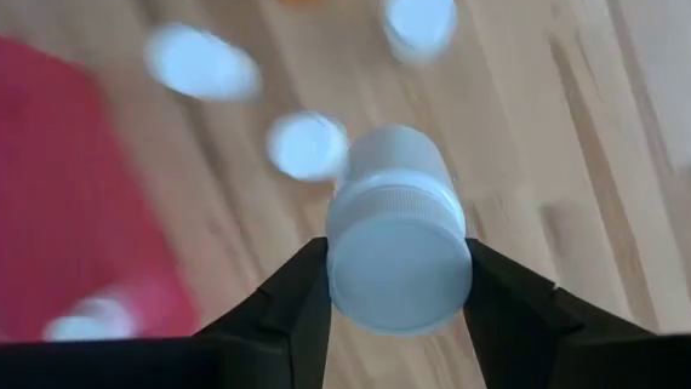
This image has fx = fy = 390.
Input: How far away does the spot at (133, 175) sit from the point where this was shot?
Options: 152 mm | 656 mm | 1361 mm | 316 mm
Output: 316 mm
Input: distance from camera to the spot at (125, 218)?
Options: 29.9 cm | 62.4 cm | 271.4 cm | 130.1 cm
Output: 29.9 cm
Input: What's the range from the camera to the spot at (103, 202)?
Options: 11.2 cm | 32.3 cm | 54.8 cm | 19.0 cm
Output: 32.3 cm
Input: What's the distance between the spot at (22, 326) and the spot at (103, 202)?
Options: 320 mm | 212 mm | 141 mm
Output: 141 mm
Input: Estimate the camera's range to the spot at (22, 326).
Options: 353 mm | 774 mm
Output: 353 mm
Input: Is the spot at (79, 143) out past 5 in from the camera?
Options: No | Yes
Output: Yes
